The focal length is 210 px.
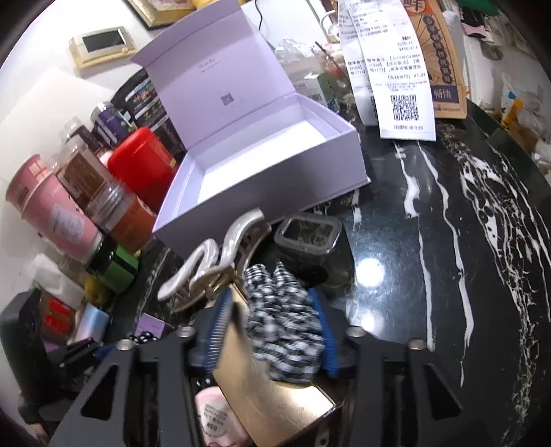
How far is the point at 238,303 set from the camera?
0.398 ft

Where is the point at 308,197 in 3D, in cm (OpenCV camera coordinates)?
(3.4, -3.5, 19.1)

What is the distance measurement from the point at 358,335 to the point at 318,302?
2.9 cm

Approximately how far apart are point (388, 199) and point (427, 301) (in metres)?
0.096

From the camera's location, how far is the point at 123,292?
26.5cm

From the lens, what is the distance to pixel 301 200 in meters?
0.193

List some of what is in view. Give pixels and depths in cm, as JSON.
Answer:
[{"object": "dark cup", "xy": [310, 248], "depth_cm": 12.0}, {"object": "checkered scrunchie", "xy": [285, 326], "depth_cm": 8.5}, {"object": "gold box", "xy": [275, 399], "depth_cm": 7.8}]

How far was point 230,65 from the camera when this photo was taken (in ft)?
0.912

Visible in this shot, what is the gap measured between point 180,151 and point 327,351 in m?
0.417

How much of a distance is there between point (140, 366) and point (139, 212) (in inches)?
11.10

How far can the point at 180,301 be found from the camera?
0.178m

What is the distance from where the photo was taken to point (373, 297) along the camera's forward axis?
124 mm

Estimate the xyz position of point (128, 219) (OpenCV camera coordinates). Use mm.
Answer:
(-214, -22, 265)

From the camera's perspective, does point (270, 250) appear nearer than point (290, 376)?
No

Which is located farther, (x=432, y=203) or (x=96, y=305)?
(x=96, y=305)

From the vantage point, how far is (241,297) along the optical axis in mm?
125

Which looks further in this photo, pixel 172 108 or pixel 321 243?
pixel 172 108

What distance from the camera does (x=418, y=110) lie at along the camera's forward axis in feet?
0.538
